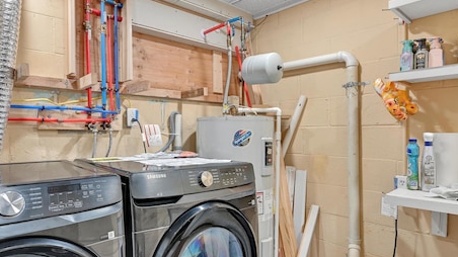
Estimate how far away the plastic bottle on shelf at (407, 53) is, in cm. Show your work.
Opposite edges: (407, 39), (406, 71)
Real size ≈ 19.4 cm
Apparent size = sqrt((407 - 406)^2 + (71 - 39)^2) = 32 px
Focal length ≈ 290 px
Depth = focal length * real size / apparent size = 290 * 19.4 / 32 = 175.8 cm
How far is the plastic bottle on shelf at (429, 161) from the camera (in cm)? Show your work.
Opposite edges: (428, 132), (428, 190)
Real size ≈ 34.9 cm
Apparent size = 190 - 132 = 58 px
Depth = focal length * real size / apparent size = 290 * 34.9 / 58 = 174.5 cm
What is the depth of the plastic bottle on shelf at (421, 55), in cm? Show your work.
Opposite edges: (421, 38), (420, 69)
Real size ≈ 18.6 cm
Apparent size = sqrt((421 - 420)^2 + (69 - 38)^2) = 31 px
Depth = focal length * real size / apparent size = 290 * 18.6 / 31 = 174.0 cm
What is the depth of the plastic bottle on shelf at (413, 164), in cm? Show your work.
Opposite edges: (413, 138), (413, 190)
Real size ≈ 32.0 cm
Apparent size = 190 - 138 = 52 px
Depth = focal length * real size / apparent size = 290 * 32.0 / 52 = 178.5 cm
